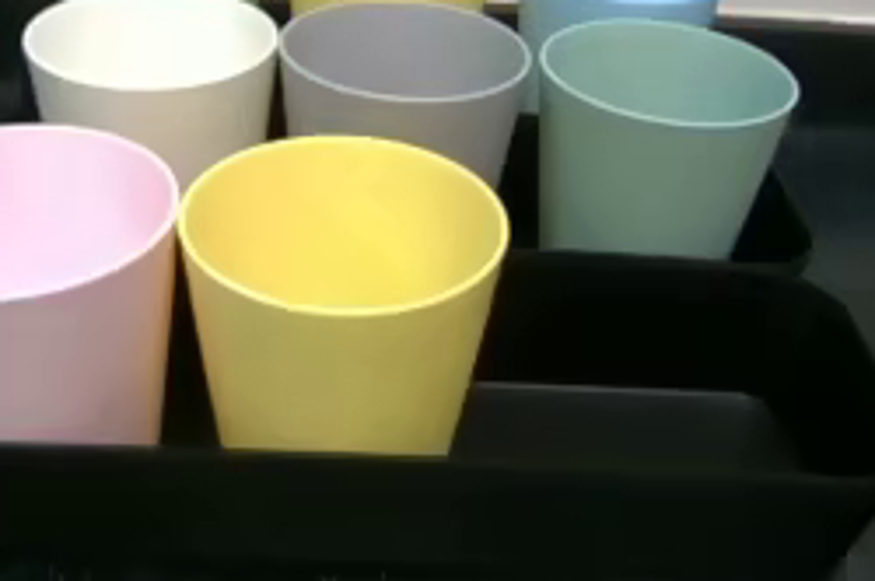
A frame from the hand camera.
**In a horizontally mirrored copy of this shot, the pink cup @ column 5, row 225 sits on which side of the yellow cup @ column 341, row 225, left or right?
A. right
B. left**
A.

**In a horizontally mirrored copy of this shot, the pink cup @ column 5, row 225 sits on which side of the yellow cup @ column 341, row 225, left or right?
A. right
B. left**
A.

